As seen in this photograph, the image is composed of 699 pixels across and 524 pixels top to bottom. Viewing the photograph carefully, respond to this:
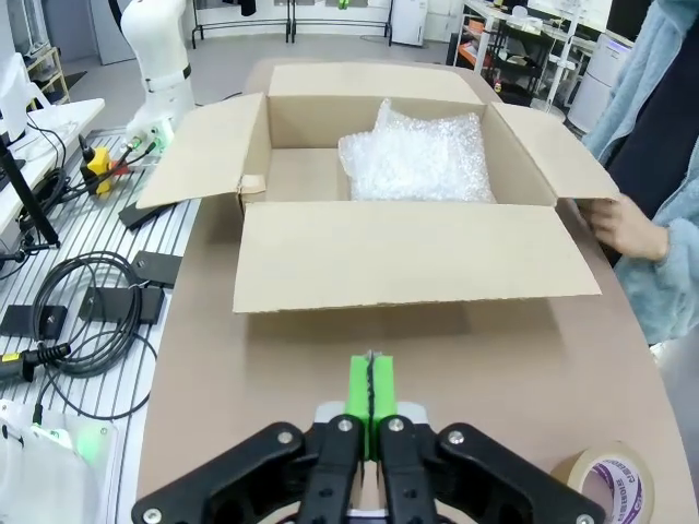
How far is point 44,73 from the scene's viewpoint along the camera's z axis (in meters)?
2.18

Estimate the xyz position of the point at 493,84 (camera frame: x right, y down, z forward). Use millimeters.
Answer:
(1132, -1473, 2691)

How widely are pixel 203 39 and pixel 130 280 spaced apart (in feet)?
13.26

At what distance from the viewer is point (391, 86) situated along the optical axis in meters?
0.56

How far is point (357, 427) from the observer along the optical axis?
0.10 m

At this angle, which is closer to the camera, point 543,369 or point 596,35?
point 543,369

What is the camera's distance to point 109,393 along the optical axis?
0.47 metres

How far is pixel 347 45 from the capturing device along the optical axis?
11.063 ft

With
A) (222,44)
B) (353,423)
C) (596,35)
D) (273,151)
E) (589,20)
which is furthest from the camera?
(222,44)

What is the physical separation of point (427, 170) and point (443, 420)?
0.974 ft

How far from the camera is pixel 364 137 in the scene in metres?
0.52

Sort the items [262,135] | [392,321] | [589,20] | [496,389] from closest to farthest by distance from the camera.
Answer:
[496,389] < [392,321] < [262,135] < [589,20]

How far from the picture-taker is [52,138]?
2.582 ft

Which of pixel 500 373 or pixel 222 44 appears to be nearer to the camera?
pixel 500 373

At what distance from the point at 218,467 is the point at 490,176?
23.06 inches

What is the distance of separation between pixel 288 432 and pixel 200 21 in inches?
176.83

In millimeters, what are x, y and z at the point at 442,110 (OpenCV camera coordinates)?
(147, -254, 570)

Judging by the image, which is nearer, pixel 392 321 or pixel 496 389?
pixel 496 389

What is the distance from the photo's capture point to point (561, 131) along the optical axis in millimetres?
509

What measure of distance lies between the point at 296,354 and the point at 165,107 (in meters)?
0.67

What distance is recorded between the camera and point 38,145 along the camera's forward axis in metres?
0.76

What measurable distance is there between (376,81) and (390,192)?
23.8 cm

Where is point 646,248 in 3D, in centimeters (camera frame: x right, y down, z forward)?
(40.6, -3.1, 42.4)
